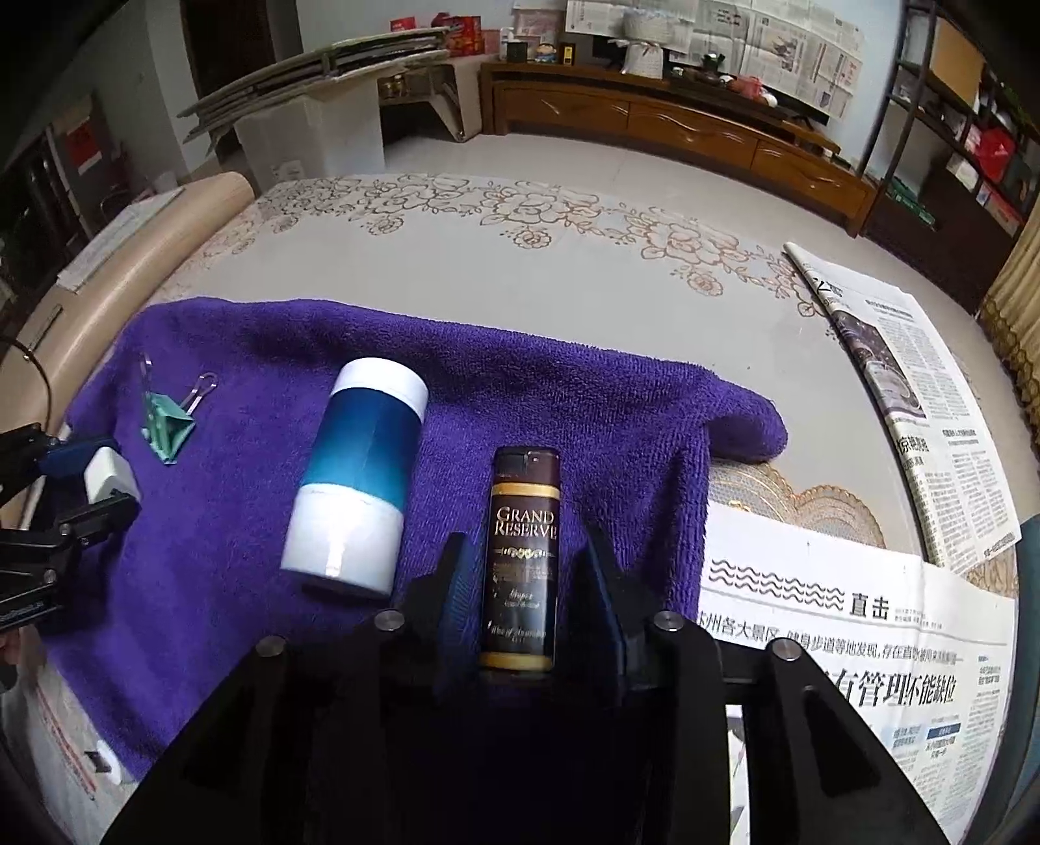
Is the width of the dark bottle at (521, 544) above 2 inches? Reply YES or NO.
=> NO
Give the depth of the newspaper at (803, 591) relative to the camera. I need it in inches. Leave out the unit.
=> 4.9
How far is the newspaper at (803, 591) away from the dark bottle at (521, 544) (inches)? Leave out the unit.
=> 4.5
